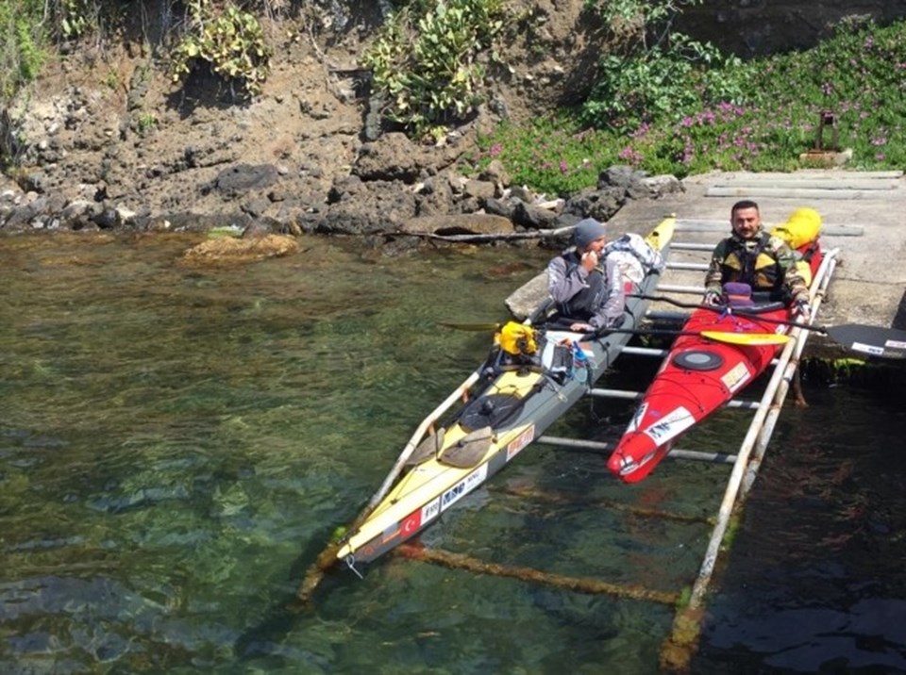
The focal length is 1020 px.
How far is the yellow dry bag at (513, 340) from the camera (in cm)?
853.9
